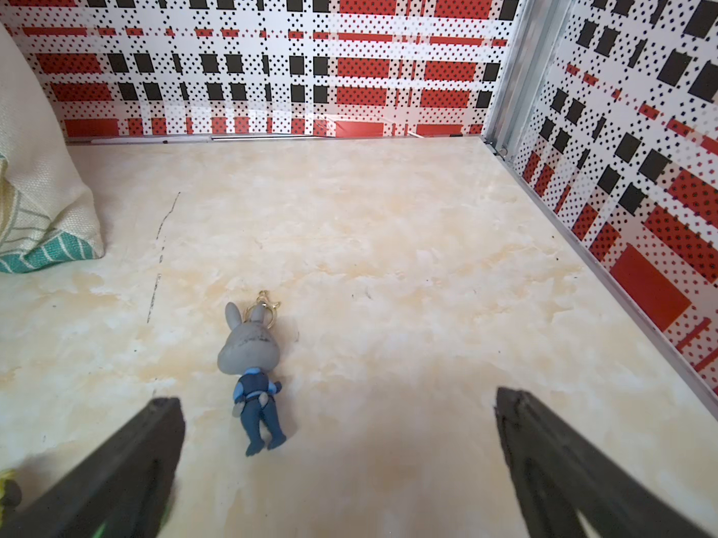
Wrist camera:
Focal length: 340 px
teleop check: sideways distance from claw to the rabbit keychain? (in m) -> Left by 0.051 m.
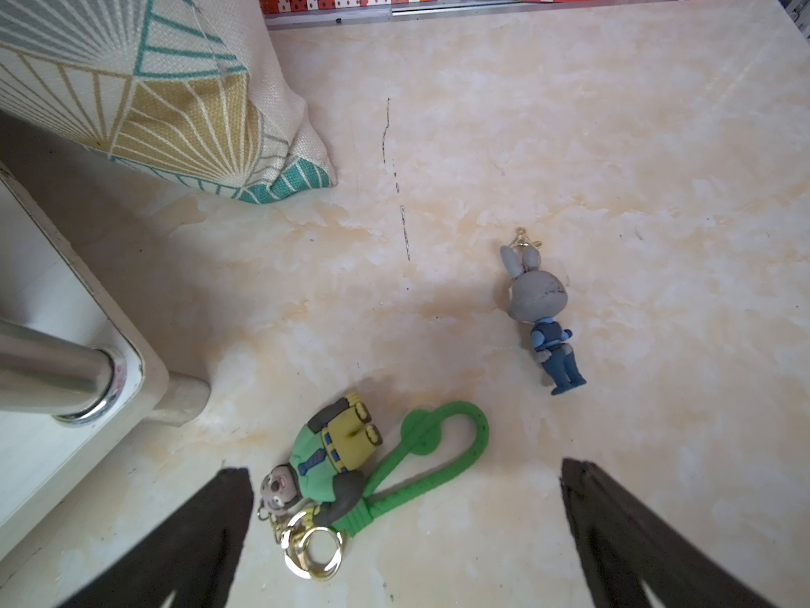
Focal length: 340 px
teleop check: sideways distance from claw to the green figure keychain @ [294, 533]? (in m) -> Left by 0.057 m.
